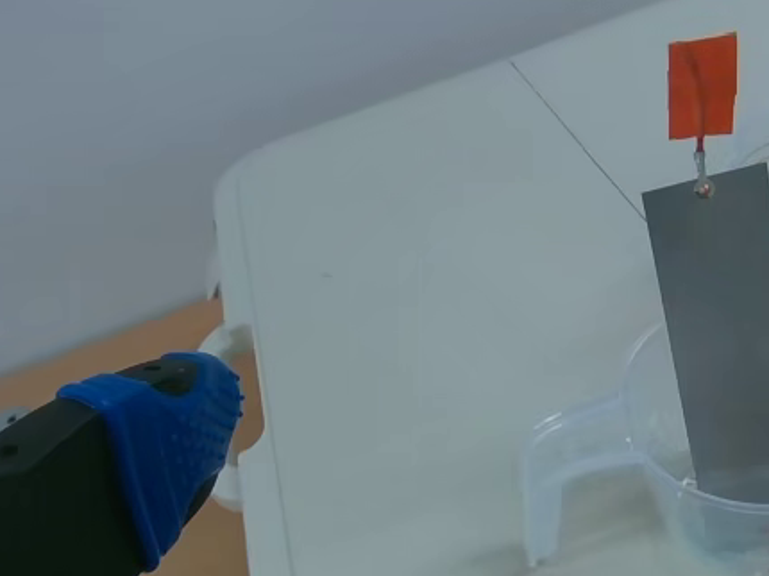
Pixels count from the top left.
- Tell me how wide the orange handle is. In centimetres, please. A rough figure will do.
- 2 centimetres
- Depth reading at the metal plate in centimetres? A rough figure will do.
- 26 centimetres
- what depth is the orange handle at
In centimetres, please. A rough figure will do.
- 22 centimetres
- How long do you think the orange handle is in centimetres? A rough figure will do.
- 3 centimetres
